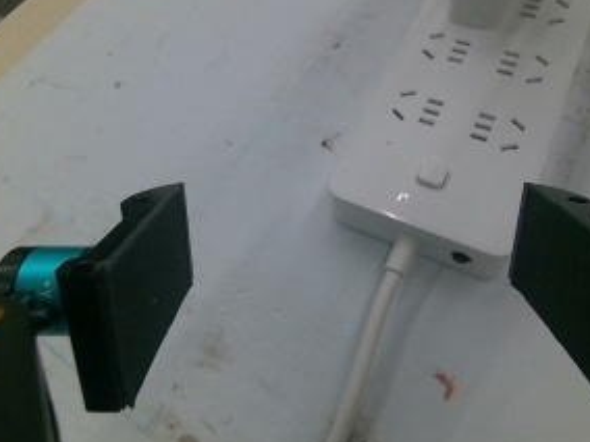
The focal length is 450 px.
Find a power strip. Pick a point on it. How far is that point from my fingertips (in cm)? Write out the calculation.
Where the fingertips would meet: pixel (350, 235), depth ~ 11.4 cm
Power strip: pixel (447, 150), depth ~ 20.8 cm
Forward = object depth - fingertip depth = 20.8 - 11.4 = 9.4 cm
Right of the fingertips ~ 5.3 cm
Down from the fingertips ~ -3.3 cm
Straight-line distance = sqrt(forward**2 + right**2 + down**2) = sqrt(9.4**2 + 5.3**2 + (-3.3)**2) = 11.3 cm
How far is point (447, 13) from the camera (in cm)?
24.7
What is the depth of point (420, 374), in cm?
19.3
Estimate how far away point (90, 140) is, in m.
0.284
